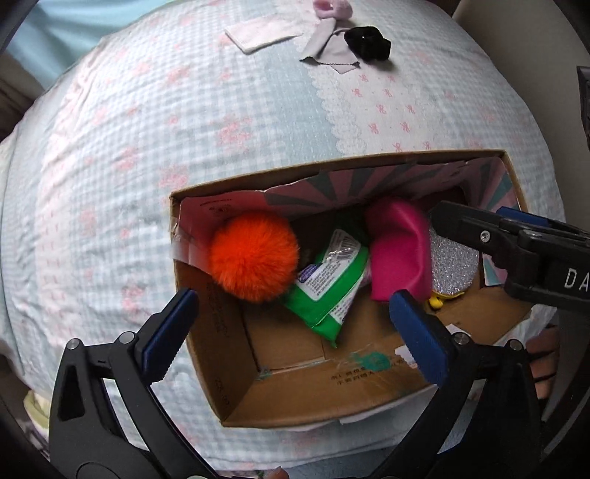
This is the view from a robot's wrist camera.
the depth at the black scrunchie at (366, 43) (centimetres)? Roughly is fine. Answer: approx. 25 centimetres
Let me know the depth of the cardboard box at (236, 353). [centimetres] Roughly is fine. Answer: approx. 17 centimetres
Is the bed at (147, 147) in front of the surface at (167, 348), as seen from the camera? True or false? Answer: false
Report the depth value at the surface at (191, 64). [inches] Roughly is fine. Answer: approx. 11 inches
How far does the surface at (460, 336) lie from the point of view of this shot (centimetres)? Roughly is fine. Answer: approx. 6 centimetres
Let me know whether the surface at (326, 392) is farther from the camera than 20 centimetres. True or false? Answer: false
